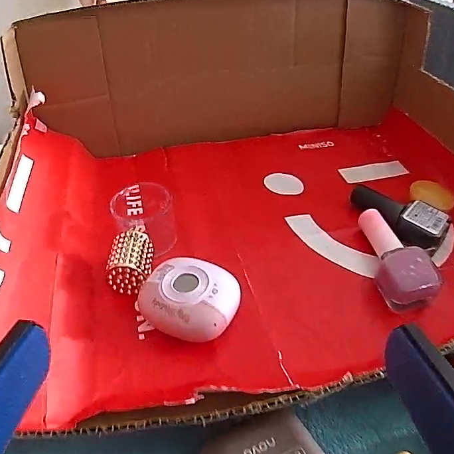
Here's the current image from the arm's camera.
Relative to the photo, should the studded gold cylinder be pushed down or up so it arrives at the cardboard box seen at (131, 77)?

up

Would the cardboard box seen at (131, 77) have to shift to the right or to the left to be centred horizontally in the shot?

right

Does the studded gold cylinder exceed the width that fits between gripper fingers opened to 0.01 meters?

Yes.

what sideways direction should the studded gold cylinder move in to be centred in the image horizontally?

right

